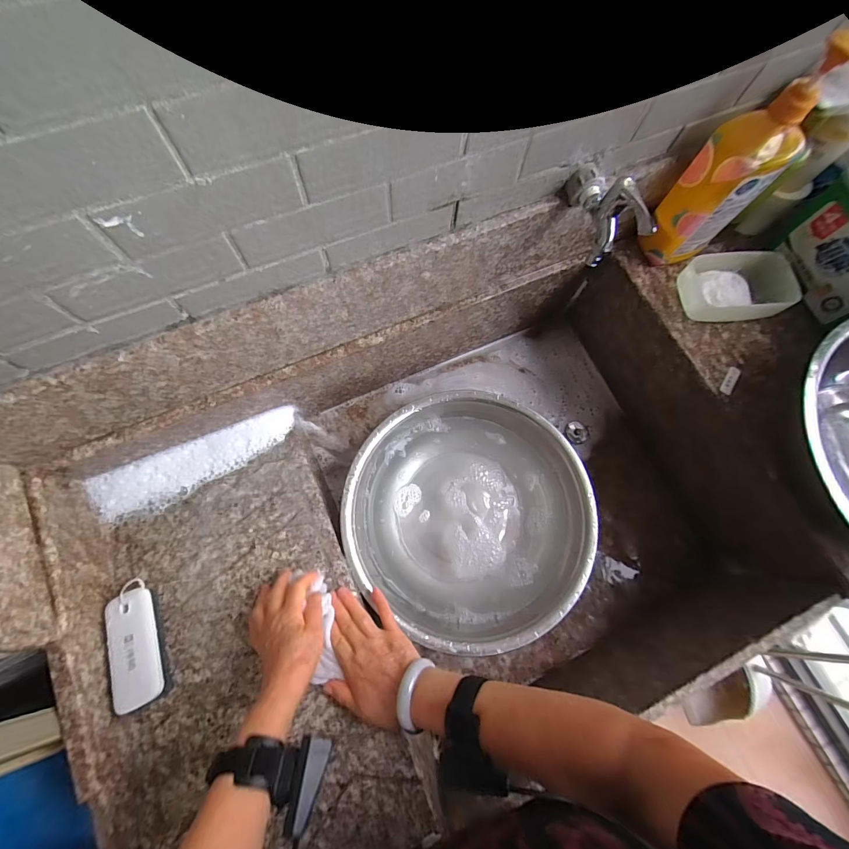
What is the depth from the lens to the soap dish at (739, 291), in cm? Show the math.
Edges: (676, 291), (798, 281)
True size across the line of sight ≈ 17.2 cm
Size in pixels = √((798 - 676)² + (291 - 281)²) = 122 px
Focal length ≈ 380 px
Depth = focal length · true size / size in pixels = 380 · 17.2 / 122 = 53.6 cm
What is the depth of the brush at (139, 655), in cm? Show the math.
Edges: (127, 581), (141, 708)
True size across the line of sight ≈ 15.7 cm
Size in pixels = √((141 - 127)² + (708 - 581)²) = 128 px
Depth = focal length · true size / size in pixels = 380 · 15.7 / 128 = 46.6 cm
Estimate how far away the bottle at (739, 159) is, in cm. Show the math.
Edges: (642, 254), (817, 85)
True size across the line of sight ≈ 30.7 cm
Size in pixels = √((817 - 642)² + (254 - 85)²) = 243 px
Depth = focal length · true size / size in pixels = 380 · 30.7 / 243 = 48.0 cm
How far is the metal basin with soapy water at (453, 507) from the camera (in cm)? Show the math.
Edges: (468, 390), (468, 656)
True size across the line of sight ≈ 42.8 cm
Size in pixels = 656 - 390 = 266 px
Depth = focal length · true size / size in pixels = 380 · 42.8 / 266 = 61.1 cm
